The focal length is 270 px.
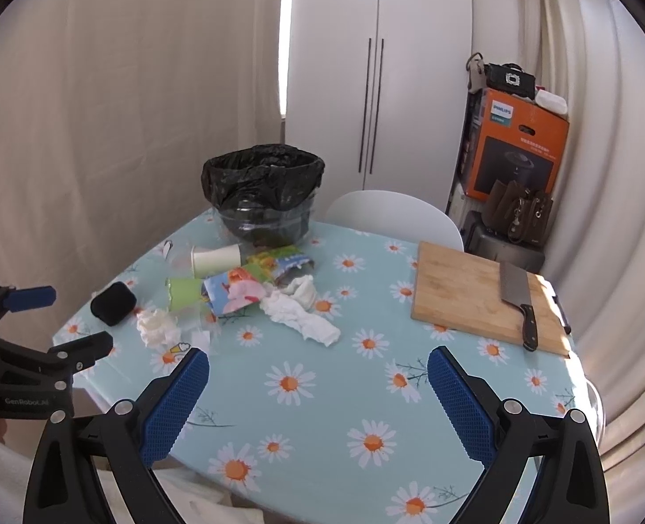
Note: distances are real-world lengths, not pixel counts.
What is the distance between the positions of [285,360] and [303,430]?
0.351 feet

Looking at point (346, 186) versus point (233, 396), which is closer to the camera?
point (233, 396)

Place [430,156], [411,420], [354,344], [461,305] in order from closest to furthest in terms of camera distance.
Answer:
[411,420]
[354,344]
[461,305]
[430,156]

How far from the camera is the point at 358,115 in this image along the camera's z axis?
130.9 cm

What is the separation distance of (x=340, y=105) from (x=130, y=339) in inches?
56.18

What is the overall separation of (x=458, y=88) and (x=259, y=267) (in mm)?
1333

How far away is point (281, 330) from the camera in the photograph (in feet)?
1.313

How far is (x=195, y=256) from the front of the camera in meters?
0.438

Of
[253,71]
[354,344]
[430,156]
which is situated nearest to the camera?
[354,344]

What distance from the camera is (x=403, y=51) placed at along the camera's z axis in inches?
40.50

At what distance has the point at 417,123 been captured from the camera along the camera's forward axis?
122.8 centimetres

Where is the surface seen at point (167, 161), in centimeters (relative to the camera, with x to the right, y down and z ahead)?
(-51.3, -34.4, 75.9)

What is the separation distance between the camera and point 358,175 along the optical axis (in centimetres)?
149.7

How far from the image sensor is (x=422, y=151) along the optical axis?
1303 mm

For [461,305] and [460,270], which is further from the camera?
[460,270]

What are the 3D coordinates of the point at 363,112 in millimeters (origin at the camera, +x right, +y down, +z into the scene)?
(222, -801, 1290)

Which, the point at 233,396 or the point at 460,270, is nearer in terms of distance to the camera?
the point at 233,396

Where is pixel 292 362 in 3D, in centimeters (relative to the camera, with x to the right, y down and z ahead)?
(-4.0, 13.8, 35.3)

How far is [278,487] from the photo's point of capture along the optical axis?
21.1 centimetres

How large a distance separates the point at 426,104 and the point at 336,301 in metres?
1.234

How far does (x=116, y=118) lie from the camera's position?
51.1 cm

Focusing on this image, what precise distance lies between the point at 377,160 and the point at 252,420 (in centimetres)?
141.6

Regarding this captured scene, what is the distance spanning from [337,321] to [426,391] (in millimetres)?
176
